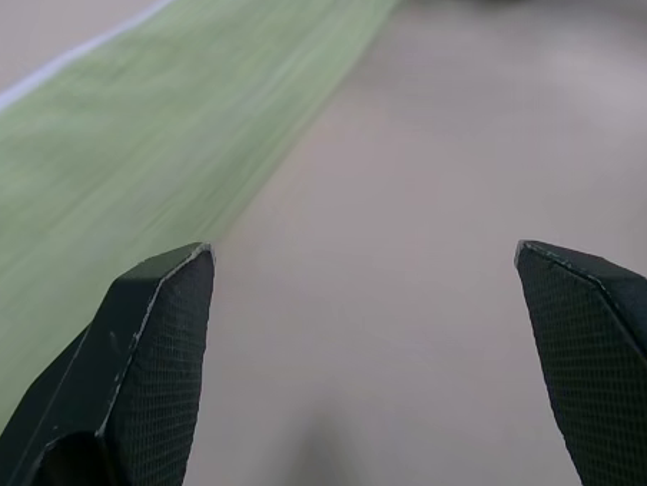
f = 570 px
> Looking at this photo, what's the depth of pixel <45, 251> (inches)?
It's roughly 6.8 inches from the lens.
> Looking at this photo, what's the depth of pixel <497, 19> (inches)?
It's roughly 10.8 inches from the lens.
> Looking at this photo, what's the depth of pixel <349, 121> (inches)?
It's roughly 8.7 inches from the lens.
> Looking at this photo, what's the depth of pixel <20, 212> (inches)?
It's roughly 7.3 inches from the lens.
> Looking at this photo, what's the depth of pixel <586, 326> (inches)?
It's roughly 3.1 inches from the lens.
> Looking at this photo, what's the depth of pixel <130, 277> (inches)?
It's roughly 3.1 inches from the lens.
